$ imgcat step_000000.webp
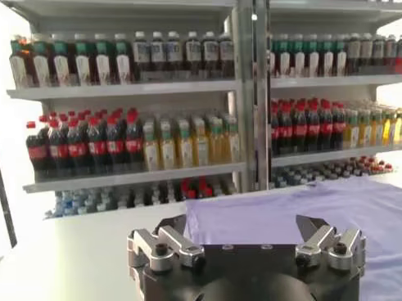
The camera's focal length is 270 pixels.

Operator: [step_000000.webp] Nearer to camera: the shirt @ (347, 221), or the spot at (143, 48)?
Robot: The shirt @ (347, 221) is the nearer one.
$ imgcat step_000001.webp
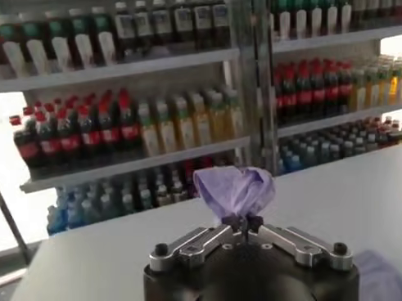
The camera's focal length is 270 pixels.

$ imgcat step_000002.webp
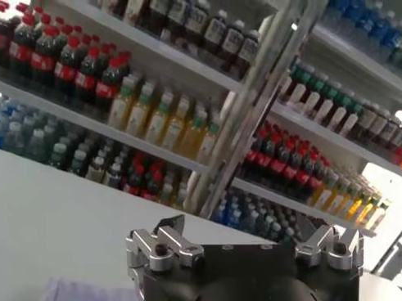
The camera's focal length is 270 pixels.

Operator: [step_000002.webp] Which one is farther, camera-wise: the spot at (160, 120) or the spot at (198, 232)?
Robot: The spot at (160, 120) is the more distant one.
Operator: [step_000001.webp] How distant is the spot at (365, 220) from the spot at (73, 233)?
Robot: approx 55.9 centimeters
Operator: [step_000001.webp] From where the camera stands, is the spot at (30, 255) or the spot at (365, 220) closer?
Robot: The nearer one is the spot at (365, 220).
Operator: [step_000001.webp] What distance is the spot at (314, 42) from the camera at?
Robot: Its depth is about 109.6 centimeters.
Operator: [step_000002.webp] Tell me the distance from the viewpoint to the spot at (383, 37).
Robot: About 106.9 centimeters.
